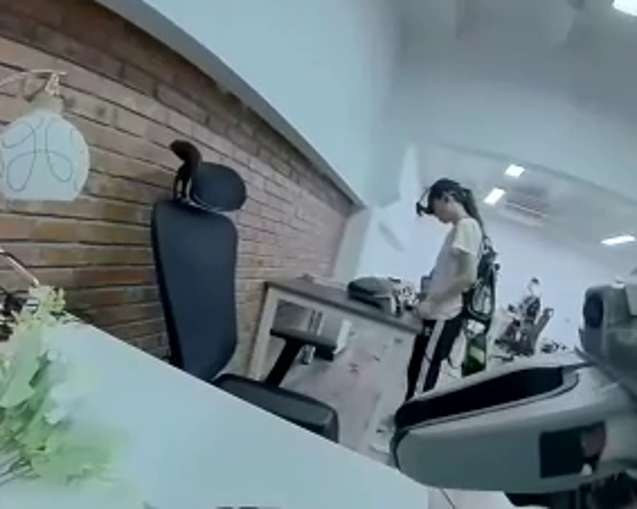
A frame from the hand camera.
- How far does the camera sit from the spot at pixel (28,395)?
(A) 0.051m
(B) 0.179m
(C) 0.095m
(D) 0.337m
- B
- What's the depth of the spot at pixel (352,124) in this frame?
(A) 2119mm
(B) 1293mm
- A
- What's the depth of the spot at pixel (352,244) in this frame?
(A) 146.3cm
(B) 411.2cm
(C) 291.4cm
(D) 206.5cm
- C
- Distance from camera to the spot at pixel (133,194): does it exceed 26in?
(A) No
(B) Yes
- B
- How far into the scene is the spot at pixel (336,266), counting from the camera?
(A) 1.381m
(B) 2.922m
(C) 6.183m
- B
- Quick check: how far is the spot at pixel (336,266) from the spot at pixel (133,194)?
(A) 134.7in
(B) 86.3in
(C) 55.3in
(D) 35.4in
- B
